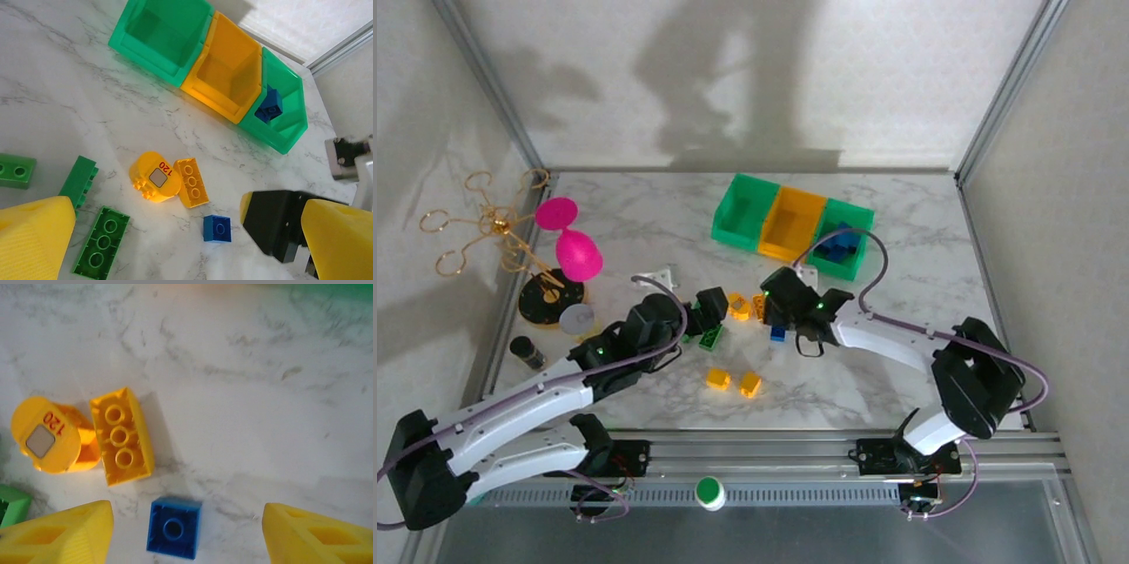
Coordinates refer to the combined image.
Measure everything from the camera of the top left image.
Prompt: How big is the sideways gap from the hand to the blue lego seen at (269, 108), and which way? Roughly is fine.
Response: Right by 0.16 meters.

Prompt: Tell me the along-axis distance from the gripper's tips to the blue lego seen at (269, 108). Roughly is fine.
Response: 0.35 meters.

